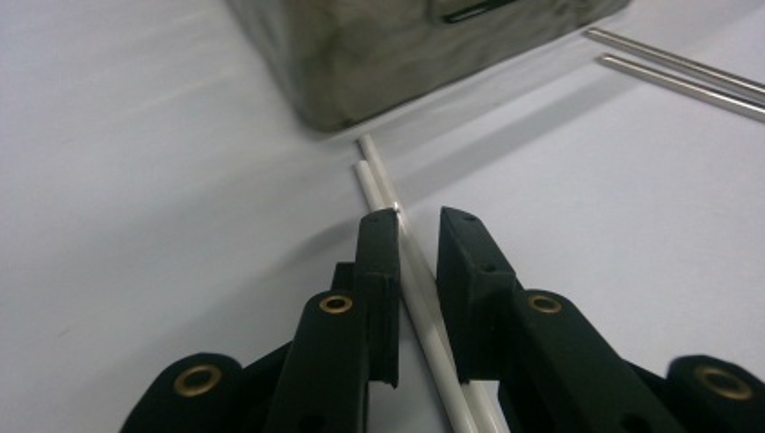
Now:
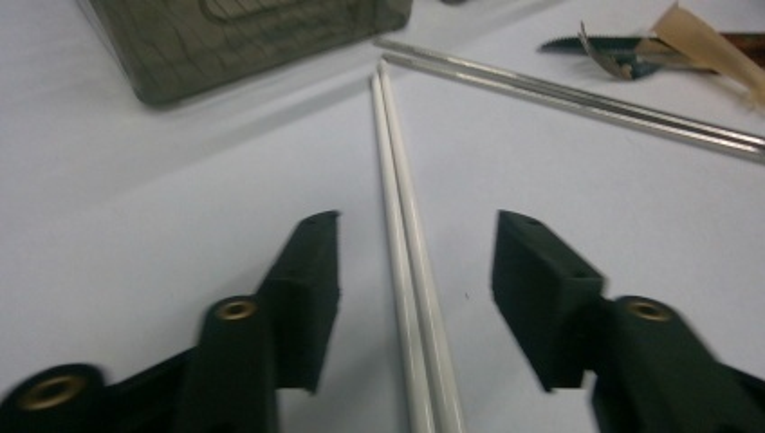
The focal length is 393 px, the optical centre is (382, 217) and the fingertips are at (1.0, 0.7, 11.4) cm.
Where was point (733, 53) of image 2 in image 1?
out of view
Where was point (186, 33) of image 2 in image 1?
[394, 42]
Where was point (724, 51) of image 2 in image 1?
out of view
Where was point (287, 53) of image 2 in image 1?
[492, 54]
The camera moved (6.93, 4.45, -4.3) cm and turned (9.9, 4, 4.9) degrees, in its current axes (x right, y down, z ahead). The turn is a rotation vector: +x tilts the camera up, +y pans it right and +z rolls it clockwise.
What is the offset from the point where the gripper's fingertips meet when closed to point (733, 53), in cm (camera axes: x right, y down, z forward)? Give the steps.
Same point in image 1: out of view, so can't triangulate
Depth ≈ 22.3 cm
Right of the camera ≈ 20.1 cm
Down from the camera ≈ -9.4 cm
From the fingertips = (right, down, depth) - fingertips = (20.1, -9.4, 22.3) - (1.0, 0.7, 11.4) = (19.1, -10.1, 10.9) cm
Between the fingers? no
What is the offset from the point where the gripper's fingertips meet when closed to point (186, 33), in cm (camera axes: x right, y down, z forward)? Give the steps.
Same point in image 1: (394, 42)
Lens distortion: small
Corrected for the turn = (394, 42) rotated by (-9.9, -4, -4.9) degrees = (355, 119)
Disparity in x = 355 - 186 = 169 px
Pixels from centre = 355 - 382 = -27 px
Depth = (focal length · move right - pixels from centre · move ahead) / disparity = (393 · 6.93 - (-27) · (-4.3)) / 169 = (2723.49 - 116.1) / 169 = 2607.39 / 169 = 15.4 cm
Right of the camera = (x - centre x) · depth / focal length = (186 - 382) · 15.4 / 393 = -7.7 cm
Down from the camera = (y - centre y) · depth / focal length = (33 - 217) · 15.4 / 393 = -7.2 cm
From the fingertips = (right, down, depth) - fingertips = (-7.7, -7.2, 15.4) - (1.0, 0.7, 11.4) = (-8.7, -7.9, 4.0) cm
Between the fingers? no
